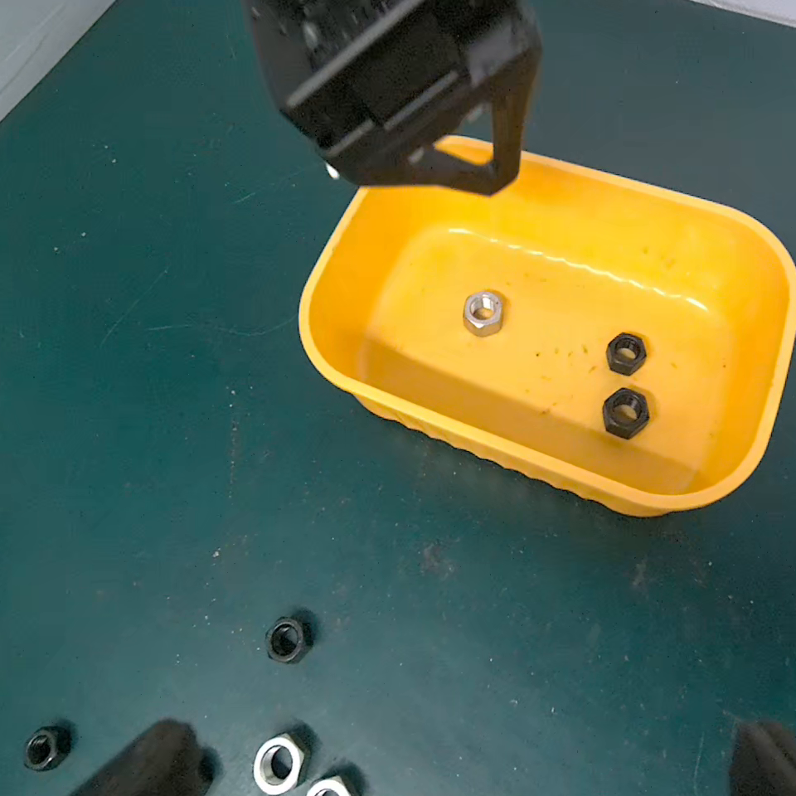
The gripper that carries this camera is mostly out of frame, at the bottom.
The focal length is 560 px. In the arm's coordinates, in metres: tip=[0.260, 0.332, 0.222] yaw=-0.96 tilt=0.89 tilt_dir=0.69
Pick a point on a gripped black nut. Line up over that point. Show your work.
Gripped black nut: at (290, 632)
Spot straight below the gripper: (491, 728)
Offset right in the picture ≈ -0.109 m
Offset up in the picture ≈ 0.043 m
Picture right, in the arm's axes = (cos(yaw), sin(yaw)) = (cos(-0.96), sin(-0.96)) = (0.574, -0.819)
Picture up, in the arm's axes = (-sin(yaw), cos(yaw)) = (0.819, 0.574)
Move = offset right · picture right + offset up · picture up = -0.109 · (0.574, -0.819) + 0.043 · (0.819, 0.574) = (-0.027, 0.114) m
Target = tip + move = (0.260, 0.332) + (-0.027, 0.114) = (0.233, 0.446) m
Distance to move = √((-0.027)² + 0.114²) = 0.117 m
Already lined up (within 0.02 m)? 0.117 ≥ 0.02, so no
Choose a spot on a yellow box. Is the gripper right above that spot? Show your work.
Yellow box: at (605, 255)
Spot straight below the gripper: (491, 728)
Offset right in the picture ≈ 0.080 m
Offset up in the picture ≈ 0.259 m
Picture right, in the arm's axes = (cos(yaw), sin(yaw)) = (cos(-0.96), sin(-0.96)) = (0.574, -0.819)
Picture up, in the arm's axes = (-sin(yaw), cos(yaw)) = (0.819, 0.574)
Move = offset right · picture right + offset up · picture up = 0.080 · (0.574, -0.819) + 0.259 · (0.819, 0.574) = (0.258, 0.083) m
Target = tip + move = (0.260, 0.332) + (0.258, 0.083) = (0.518, 0.415) m
Distance to move = √(0.258² + 0.083²) = 0.271 m
Lined up (within 0.02 m)? 0.271 ≥ 0.02, so no
